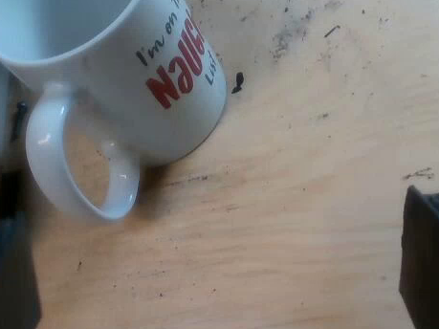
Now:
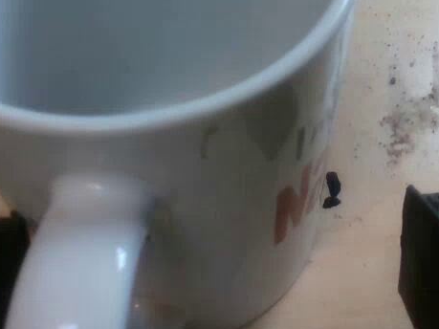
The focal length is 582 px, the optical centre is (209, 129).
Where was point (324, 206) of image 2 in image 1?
[232, 92]
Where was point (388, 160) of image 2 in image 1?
[273, 60]
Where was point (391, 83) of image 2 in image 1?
[285, 11]
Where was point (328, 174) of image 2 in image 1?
[238, 74]
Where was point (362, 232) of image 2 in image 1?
[250, 103]
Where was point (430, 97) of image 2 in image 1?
[306, 17]
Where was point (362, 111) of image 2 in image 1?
[264, 32]
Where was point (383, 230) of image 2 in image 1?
[261, 101]
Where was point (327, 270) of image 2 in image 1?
[228, 125]
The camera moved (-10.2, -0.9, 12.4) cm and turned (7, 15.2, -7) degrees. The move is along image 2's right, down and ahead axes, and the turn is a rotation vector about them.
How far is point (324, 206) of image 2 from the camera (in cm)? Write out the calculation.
In image 1: (232, 92)
Lens distortion: small
With the camera's turn undone = (232, 92) rotated by (-7, -15.2, 7) degrees = (76, 157)
Shift in x = 76 - 324 = -248 px
Pixels from centre = 76 - 209 = -133 px
Depth = (focal length * move right - pixels from centre * move ahead) / shift = (582 * (-10.2) - (-133) * 12.4) / (-248) = (-5936.4 - (-1649.2)) / (-248) = -4287.2 / (-248) = 17.3 cm
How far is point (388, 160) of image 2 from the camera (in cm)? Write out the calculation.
In image 1: (273, 60)
Lens distortion: small
With the camera's turn undone = (273, 60) rotated by (-7, -15.2, 7) degrees = (121, 130)
Shift in x = 121 - 388 = -267 px
Pixels from centre = 121 - 209 = -88 px
Depth = (focal length * move right - pixels from centre * move ahead) / shift = (582 * (-10.2) - (-88) * 12.4) / (-267) = (-5936.4 - (-1091.2)) / (-267) = -4845.2 / (-267) = 18.1 cm
